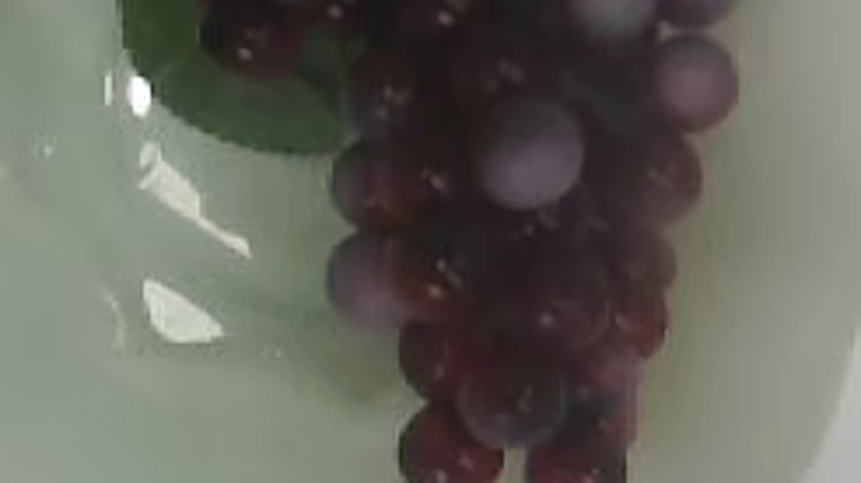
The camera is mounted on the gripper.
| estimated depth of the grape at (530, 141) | 27 centimeters |
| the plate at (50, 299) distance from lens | 33 centimeters |
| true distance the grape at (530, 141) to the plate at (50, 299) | 11 centimeters |
